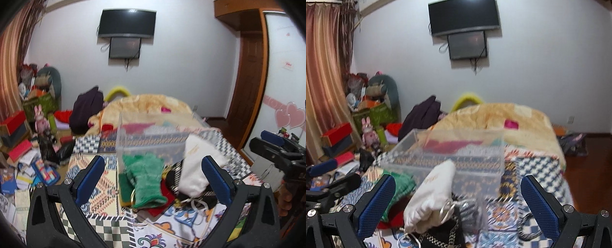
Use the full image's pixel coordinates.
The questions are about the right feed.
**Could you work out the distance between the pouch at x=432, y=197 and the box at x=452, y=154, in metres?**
Estimated: 0.251 metres.

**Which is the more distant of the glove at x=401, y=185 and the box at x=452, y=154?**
the box

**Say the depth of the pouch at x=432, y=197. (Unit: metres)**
It's about 0.167 metres away.

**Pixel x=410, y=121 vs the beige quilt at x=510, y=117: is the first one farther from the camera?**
Yes.

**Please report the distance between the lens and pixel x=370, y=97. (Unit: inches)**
66.5 inches.

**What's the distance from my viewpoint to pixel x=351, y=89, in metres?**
Looks like 1.679 metres.

